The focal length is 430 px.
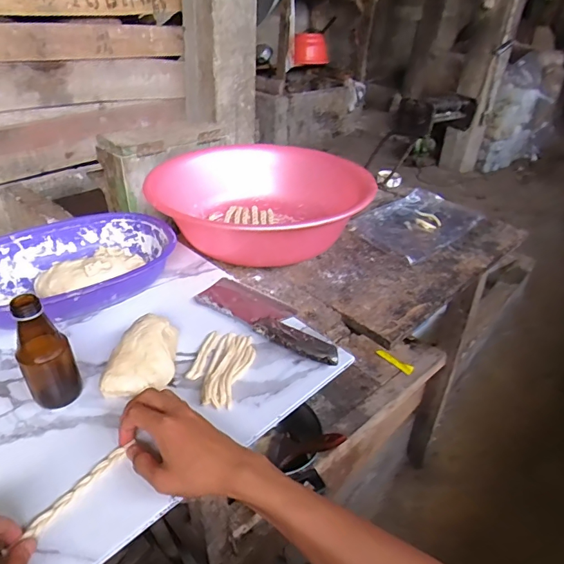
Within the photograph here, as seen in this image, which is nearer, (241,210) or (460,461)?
(241,210)

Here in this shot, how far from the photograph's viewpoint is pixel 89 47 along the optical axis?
1683 millimetres

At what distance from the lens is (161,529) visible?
2.795ft

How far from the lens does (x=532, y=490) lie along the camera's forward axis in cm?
159.4

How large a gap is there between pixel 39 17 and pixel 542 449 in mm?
2362

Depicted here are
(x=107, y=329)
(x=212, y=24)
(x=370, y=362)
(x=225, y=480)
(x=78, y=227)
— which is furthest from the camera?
(x=212, y=24)

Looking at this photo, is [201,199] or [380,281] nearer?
[380,281]

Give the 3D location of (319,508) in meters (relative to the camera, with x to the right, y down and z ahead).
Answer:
(0.033, 0.198, 0.379)

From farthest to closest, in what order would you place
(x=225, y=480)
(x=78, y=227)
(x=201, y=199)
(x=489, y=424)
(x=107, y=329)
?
1. (x=489, y=424)
2. (x=201, y=199)
3. (x=78, y=227)
4. (x=107, y=329)
5. (x=225, y=480)

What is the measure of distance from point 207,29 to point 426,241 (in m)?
1.52

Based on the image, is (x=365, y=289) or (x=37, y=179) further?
(x=37, y=179)

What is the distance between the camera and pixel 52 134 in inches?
66.62

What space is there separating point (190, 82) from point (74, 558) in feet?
6.88

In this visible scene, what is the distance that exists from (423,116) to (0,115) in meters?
1.50

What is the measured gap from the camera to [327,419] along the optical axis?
3.004 ft

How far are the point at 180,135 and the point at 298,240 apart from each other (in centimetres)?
64.6

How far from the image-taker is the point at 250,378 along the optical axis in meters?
0.53

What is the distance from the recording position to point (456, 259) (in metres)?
0.81

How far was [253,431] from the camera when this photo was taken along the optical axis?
18.50 inches

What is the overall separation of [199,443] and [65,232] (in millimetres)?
474

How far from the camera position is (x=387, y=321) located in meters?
0.65

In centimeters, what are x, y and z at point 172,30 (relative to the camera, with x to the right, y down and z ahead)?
(-49.5, -114.0, 196.0)

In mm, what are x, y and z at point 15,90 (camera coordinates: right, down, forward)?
(-954, -685, 1546)
